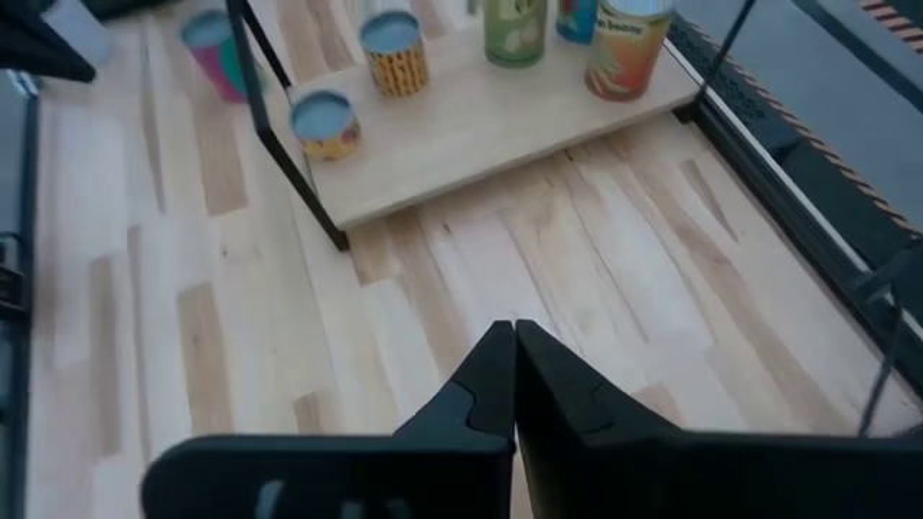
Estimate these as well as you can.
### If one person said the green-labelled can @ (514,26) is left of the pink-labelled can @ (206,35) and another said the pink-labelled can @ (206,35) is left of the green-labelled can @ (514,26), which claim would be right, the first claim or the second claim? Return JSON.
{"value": "the second claim"}

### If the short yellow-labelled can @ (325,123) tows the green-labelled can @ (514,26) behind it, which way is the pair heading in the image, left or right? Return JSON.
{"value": "left"}

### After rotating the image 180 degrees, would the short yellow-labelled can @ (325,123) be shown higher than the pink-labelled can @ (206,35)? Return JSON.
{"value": "yes"}

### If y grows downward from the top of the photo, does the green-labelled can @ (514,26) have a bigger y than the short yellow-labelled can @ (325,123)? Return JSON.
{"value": "no"}

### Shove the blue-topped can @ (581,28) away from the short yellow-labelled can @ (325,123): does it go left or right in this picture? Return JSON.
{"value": "right"}

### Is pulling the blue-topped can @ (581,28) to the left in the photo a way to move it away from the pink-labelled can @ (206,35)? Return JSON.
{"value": "no"}

